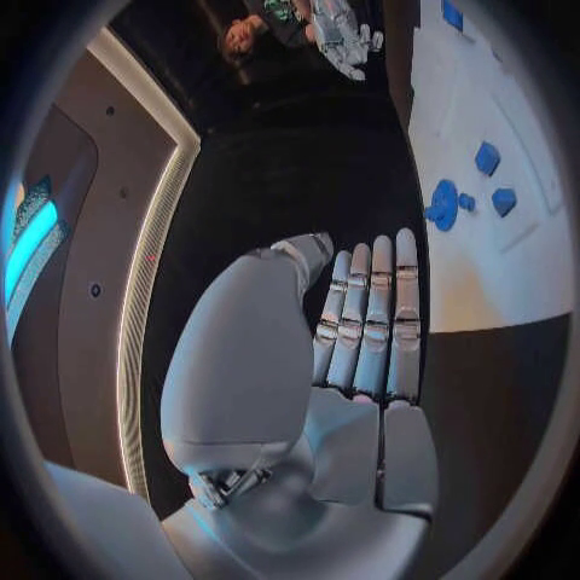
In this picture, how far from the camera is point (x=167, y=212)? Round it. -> about 115 cm
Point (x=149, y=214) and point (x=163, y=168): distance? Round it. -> about 39 cm
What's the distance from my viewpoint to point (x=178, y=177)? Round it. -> about 118 cm
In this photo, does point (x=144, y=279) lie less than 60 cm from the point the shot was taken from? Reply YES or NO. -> NO
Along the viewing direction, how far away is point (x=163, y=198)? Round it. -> about 112 cm
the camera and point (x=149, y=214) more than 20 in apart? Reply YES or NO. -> YES
